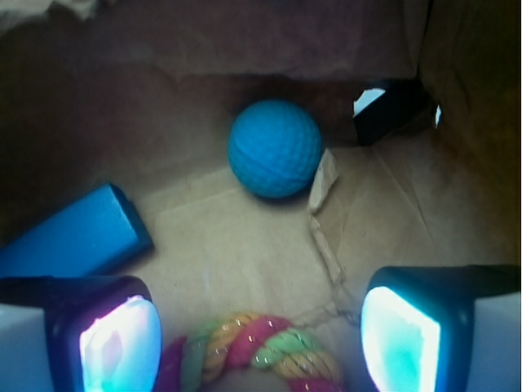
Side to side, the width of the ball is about 1.4 inches.
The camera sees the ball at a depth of 3.8 inches.
